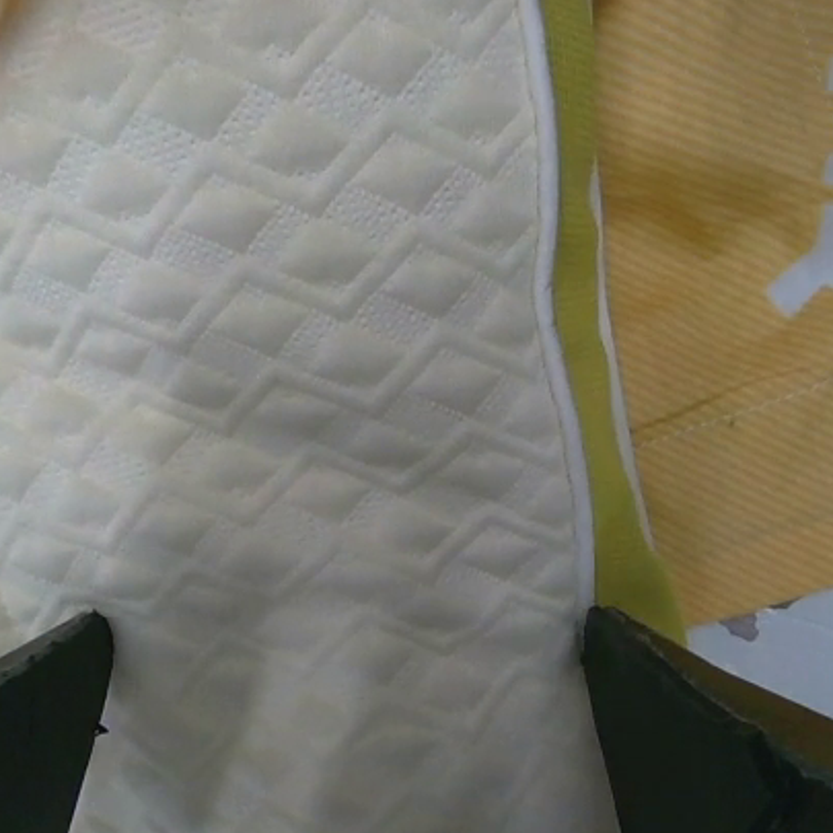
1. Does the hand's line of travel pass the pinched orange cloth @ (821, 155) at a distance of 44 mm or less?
No.
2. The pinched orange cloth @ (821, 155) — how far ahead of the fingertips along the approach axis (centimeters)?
About 7.1 cm.
